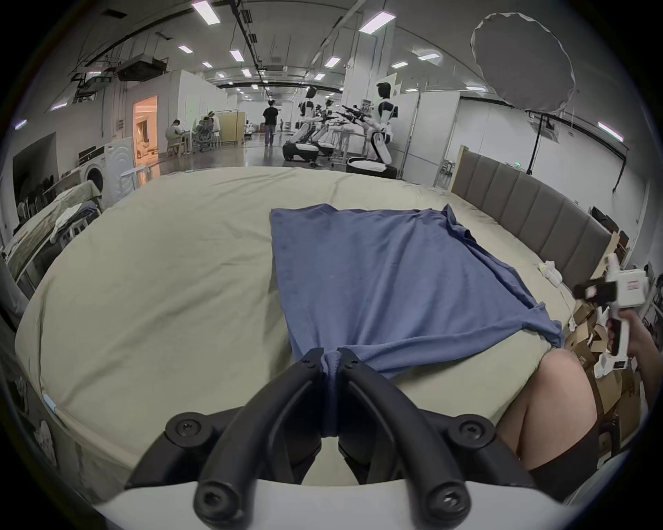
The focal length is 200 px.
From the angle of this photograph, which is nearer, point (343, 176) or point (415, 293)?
point (415, 293)

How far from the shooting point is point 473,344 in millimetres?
200

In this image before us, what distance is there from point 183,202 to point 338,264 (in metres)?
0.542

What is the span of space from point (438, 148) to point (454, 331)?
10.339 ft

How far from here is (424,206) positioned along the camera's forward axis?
2.399 feet

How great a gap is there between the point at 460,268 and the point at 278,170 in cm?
87.2

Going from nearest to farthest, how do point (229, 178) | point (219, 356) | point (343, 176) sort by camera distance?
point (219, 356) < point (229, 178) < point (343, 176)

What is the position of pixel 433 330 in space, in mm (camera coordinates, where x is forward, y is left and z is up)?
(211, -125, -79)

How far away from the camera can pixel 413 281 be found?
0.291 m

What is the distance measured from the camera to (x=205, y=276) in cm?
25.9

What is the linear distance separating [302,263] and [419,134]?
143.49 inches

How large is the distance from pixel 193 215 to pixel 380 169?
2579 millimetres

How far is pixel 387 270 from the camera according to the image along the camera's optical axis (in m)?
0.300

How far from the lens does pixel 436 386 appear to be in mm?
179

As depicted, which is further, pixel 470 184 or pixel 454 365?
pixel 470 184

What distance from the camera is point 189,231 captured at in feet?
1.154

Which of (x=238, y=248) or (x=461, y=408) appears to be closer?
(x=461, y=408)

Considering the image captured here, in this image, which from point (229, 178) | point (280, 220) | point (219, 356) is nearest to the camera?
point (219, 356)

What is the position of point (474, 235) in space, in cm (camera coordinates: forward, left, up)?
(59.3, -52.3, 11.3)

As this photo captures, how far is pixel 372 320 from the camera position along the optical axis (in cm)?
21.1

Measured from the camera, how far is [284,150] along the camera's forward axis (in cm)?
340.8

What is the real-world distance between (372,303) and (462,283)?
0.210 metres

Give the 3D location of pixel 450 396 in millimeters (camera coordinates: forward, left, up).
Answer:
(167, -139, -153)
